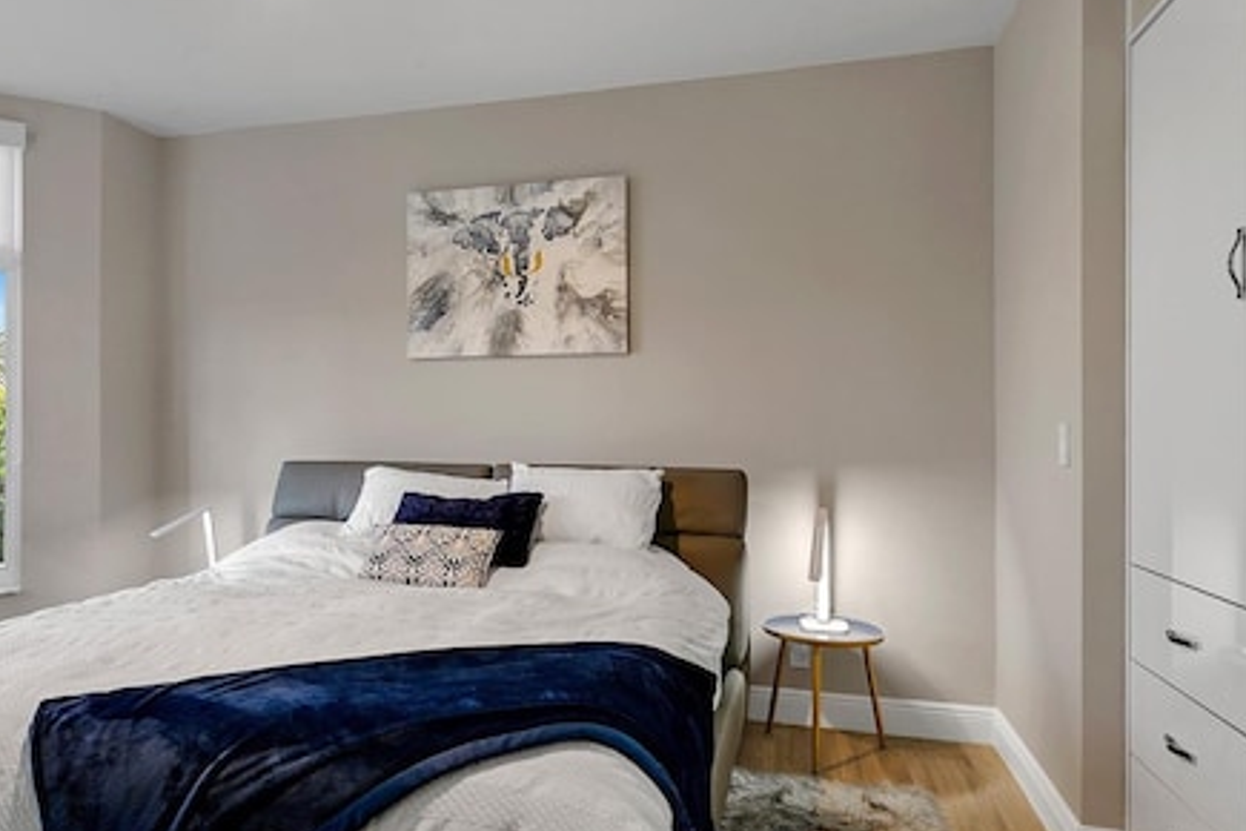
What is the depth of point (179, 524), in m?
3.975
